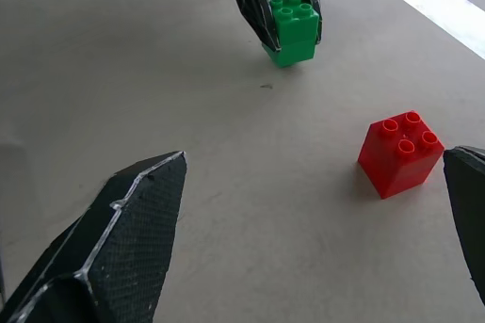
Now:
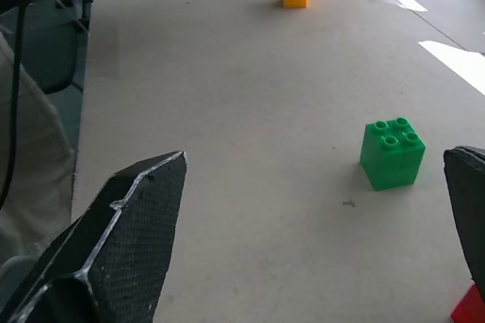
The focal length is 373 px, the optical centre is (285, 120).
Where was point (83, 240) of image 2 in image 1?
on the gripper
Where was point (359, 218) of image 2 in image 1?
[277, 100]
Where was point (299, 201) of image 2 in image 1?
[220, 91]
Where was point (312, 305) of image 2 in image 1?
[239, 173]
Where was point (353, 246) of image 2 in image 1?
[273, 122]
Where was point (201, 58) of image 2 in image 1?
out of view
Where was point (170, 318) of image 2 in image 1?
hidden
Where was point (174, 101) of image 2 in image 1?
[78, 12]
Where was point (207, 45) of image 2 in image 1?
out of view
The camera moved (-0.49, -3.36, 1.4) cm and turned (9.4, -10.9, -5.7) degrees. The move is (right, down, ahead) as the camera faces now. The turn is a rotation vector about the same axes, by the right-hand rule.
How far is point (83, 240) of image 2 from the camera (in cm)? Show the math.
Same point in image 1: it moves with the camera, so can't triangulate
Depth ≈ 6.1 cm
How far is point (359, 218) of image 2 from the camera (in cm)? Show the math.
Same point in image 1: (277, 100)
Lens distortion: small
With the camera's turn undone = (277, 100) rotated by (-9.4, 10.9, 5.7) degrees = (348, 165)
Shift in y = 165 − 218 = -53 px
Pixels from centre = 165 − 120 = 45 px
Depth = (focal length × move down − pixels from centre × move ahead) / shift = (373 × (-3.36) − 45 × 1.4) / (-53) = (-1253.28 − 63) / (-53) = -1316.28 / (-53) = 24.8 cm
